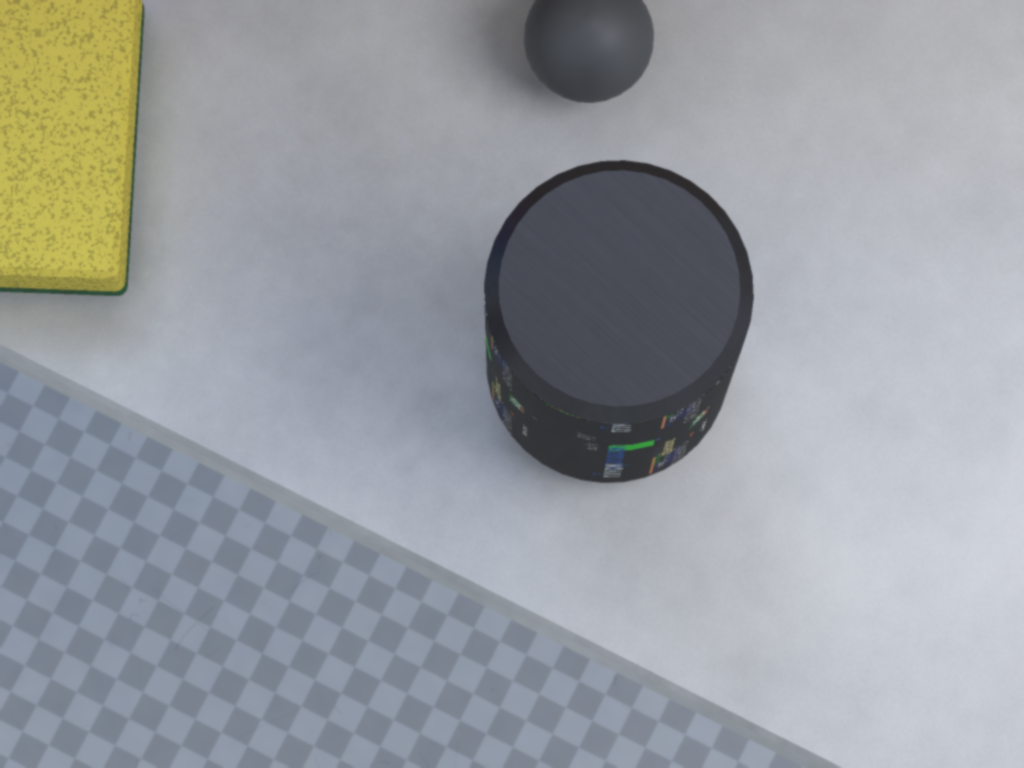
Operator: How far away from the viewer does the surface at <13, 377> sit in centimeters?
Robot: 170.3
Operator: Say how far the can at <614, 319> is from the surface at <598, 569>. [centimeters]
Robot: 12.2
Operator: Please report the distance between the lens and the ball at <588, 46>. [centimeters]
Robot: 99.3
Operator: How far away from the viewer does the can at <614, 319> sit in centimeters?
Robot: 90.4
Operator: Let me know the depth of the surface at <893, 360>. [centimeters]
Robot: 101.4
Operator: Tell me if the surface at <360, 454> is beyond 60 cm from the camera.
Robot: Yes.
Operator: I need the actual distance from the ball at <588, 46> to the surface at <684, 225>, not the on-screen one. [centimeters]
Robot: 10.5
